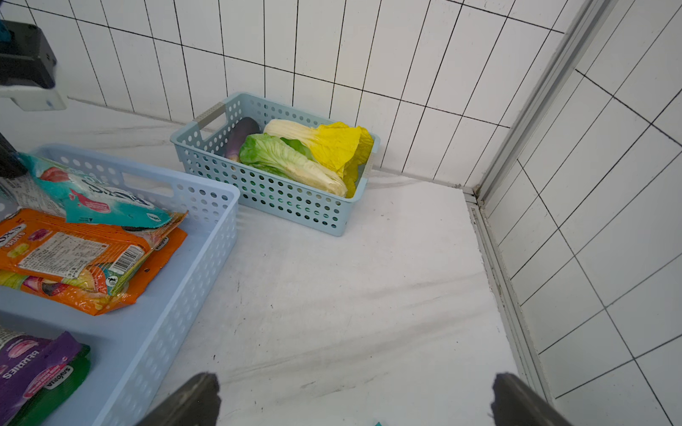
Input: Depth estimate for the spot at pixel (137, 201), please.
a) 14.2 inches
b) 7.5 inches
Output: a
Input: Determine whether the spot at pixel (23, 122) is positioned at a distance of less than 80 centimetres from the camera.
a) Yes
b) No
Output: a
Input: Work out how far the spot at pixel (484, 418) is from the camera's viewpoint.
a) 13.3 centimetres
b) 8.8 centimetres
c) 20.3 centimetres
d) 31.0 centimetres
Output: d
